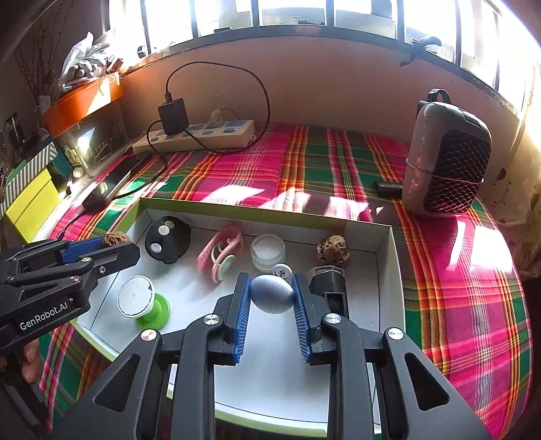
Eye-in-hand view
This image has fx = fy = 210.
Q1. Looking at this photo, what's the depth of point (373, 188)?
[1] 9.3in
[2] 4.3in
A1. [1]

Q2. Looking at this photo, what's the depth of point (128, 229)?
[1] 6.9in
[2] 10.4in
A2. [1]

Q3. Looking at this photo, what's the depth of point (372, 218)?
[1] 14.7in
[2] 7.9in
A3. [2]

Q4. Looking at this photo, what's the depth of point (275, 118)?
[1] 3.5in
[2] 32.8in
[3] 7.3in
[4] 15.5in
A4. [4]

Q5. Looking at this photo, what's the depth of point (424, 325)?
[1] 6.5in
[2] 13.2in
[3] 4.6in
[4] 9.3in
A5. [3]

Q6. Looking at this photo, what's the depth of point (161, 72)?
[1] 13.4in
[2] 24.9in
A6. [1]

